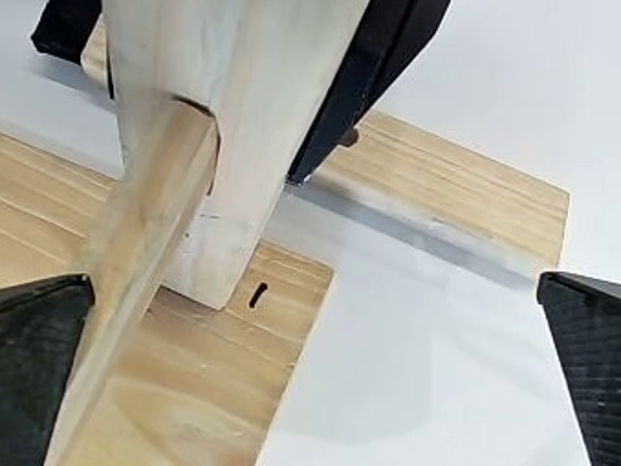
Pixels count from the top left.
Between pixel [138, 459] and pixel [55, 309], the nearer to the camera turns out to be pixel [55, 309].
Seen from the camera, pixel [552, 2] lies at a depth of 0.25 metres.
Behind pixel [107, 243], at a greater camera distance, sits pixel [409, 439], by 0.10 metres.
The estimated distance from pixel [409, 439] to pixel [70, 57] is 0.20 metres.
As the crow flies, pixel [55, 309] to pixel [552, 2] is 0.25 metres.
The 3D distance between pixel [138, 459] and pixel [495, 246] comes to 0.15 metres.
